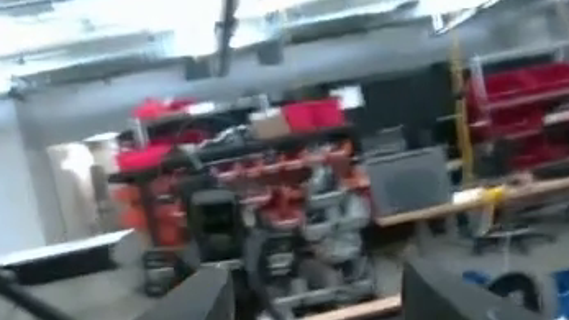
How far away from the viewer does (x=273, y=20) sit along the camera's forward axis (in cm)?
453.8

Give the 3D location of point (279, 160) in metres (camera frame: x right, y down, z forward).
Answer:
(-0.025, 0.003, 2.284)

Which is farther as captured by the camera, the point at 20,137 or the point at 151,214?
the point at 20,137

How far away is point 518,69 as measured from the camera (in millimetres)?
3746

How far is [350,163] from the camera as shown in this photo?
7.671 feet

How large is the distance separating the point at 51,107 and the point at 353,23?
8.705 ft

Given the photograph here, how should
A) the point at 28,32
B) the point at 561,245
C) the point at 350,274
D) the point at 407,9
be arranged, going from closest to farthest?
the point at 350,274 → the point at 561,245 → the point at 28,32 → the point at 407,9

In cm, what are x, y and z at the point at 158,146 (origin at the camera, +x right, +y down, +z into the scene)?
(-67.8, -6.8, 282.7)

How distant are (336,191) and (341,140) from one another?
222 mm

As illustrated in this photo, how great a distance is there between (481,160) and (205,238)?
7.805 feet

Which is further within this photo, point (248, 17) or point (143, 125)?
point (248, 17)

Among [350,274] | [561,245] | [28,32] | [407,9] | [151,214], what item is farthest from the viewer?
[407,9]

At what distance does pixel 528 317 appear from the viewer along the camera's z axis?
3.02 inches

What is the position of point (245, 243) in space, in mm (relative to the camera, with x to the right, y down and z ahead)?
(-48, 100, 626)

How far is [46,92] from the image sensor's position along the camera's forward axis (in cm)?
436.6

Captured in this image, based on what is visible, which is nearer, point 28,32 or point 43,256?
point 43,256

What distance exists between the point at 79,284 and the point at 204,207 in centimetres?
327.0

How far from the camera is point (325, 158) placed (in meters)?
2.280

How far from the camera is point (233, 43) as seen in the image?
14.723 feet

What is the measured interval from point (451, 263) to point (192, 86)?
251.6 cm

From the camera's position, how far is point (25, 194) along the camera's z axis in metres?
4.318

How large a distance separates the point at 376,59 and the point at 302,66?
2.106 feet

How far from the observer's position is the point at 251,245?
607mm
